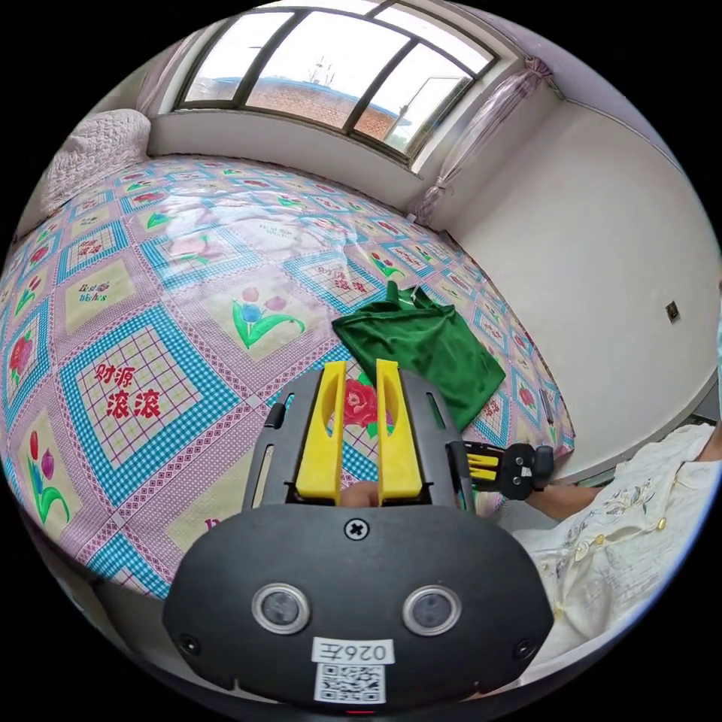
The range from the camera to the point at 204,370 is 28.0 centimeters.
The nearer to the camera, of the point at 214,207 and the point at 207,465, is the point at 207,465.
The distance from the camera to the point at 526,339 comes out to 124.6 centimeters.
The point at 497,366 lies at a distance from the point at 284,438 of about 87.3 centimeters.
The point at 497,366 sits 74.5 centimeters from the camera.
The camera sees the point at 284,438 at a depth of 7.7 centimeters.
The point at 272,295 has a depth from the camera of 41.3 centimeters.
The real-world distance between the point at 204,370 and the point at 526,339 is approximately 172.2 centimeters.
